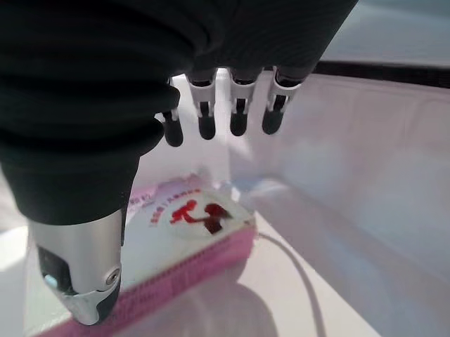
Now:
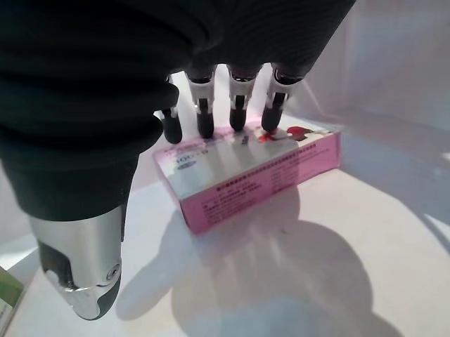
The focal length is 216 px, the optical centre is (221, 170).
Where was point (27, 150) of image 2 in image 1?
on the gripper
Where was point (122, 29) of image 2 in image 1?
on the gripper
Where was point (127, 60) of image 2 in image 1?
on the gripper
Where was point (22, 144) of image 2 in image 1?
on the gripper
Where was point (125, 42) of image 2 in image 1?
on the gripper
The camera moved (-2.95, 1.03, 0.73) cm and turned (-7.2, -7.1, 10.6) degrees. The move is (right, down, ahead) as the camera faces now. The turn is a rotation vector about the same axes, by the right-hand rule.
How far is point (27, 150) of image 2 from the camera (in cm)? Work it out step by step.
Match in image 1: it moves with the camera, so can't triangulate
Depth by eye ~ 4.6 cm
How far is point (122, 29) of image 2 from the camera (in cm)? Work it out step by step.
Match in image 1: it moves with the camera, so can't triangulate
Depth by eye ~ 4.4 cm
